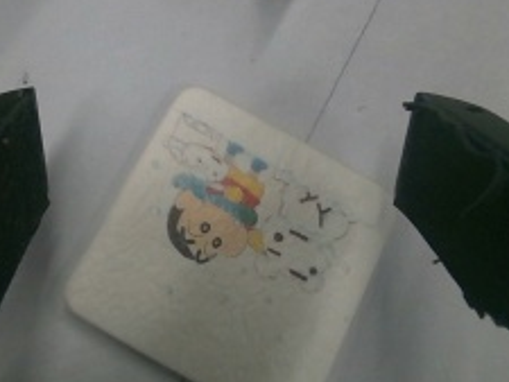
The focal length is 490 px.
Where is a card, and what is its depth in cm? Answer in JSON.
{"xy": [220, 274], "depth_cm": 10.6}
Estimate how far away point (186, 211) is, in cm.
10.8
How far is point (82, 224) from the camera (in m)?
0.109
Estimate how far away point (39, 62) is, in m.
0.117
